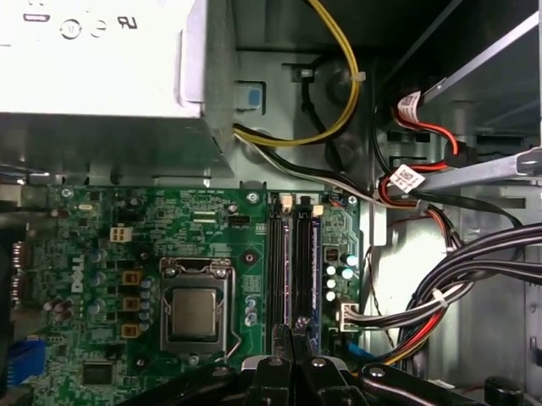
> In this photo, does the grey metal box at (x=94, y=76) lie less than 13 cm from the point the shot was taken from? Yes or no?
yes
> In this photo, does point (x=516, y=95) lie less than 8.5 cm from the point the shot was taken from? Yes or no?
no
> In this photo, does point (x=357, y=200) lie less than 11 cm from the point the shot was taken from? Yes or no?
no
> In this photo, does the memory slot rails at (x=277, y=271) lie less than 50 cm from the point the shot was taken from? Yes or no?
yes
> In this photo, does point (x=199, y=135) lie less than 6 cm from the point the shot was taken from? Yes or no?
no
